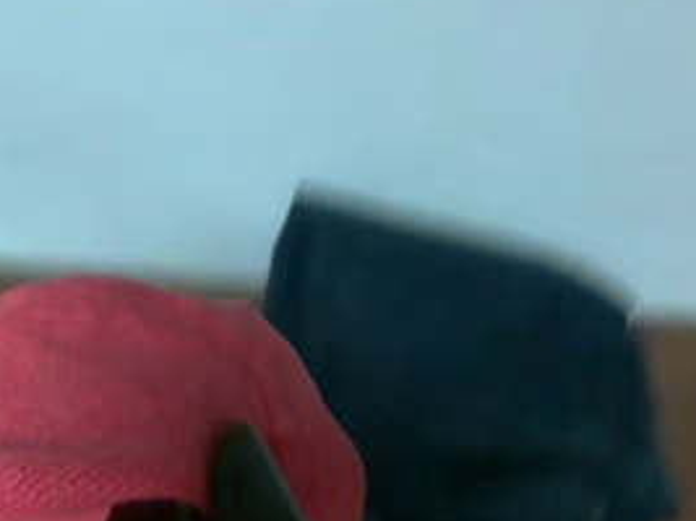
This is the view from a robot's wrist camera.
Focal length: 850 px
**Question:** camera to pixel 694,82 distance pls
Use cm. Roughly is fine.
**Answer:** 67

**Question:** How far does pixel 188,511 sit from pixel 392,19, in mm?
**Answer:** 565

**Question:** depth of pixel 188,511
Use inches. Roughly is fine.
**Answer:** 3

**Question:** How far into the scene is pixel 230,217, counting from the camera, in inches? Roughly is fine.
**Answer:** 28

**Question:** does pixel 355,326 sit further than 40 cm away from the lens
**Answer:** Yep

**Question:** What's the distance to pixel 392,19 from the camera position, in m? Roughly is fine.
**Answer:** 0.60

